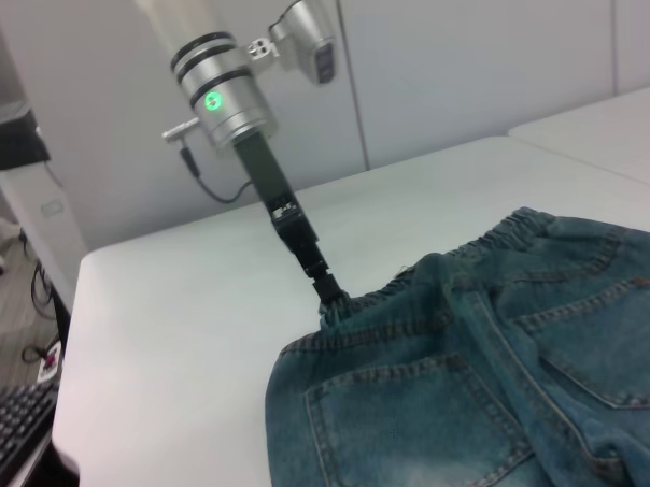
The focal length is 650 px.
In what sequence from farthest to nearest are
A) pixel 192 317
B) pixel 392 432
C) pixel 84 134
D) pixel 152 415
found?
1. pixel 84 134
2. pixel 192 317
3. pixel 152 415
4. pixel 392 432

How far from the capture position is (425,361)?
0.467 meters

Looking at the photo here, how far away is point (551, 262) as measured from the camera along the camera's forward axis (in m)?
0.546

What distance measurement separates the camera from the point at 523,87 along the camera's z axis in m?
0.915

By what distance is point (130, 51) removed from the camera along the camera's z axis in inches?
30.66

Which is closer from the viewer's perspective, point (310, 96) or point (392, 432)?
point (392, 432)

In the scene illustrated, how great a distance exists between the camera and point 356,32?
827 millimetres

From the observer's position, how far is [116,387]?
1.749ft

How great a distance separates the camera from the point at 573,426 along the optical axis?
0.364 metres

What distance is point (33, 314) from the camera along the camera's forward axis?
2700mm

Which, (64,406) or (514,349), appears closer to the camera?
(514,349)

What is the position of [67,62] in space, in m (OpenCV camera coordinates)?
(-0.301, -0.212, 0.769)

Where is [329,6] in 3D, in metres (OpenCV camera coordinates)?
(0.006, -0.293, 0.809)

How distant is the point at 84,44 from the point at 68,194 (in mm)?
190

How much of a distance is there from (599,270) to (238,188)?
504 mm

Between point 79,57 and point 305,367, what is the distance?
1.649ft

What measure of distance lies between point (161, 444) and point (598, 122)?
719 mm

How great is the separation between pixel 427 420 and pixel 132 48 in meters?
0.581

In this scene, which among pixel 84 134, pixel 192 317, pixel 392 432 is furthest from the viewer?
pixel 84 134

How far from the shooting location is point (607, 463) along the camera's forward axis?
342 millimetres

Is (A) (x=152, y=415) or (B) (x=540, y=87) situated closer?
(A) (x=152, y=415)

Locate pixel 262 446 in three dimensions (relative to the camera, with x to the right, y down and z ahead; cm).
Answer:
(-4.1, 13.3, 42.8)

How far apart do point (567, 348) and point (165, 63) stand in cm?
57.7
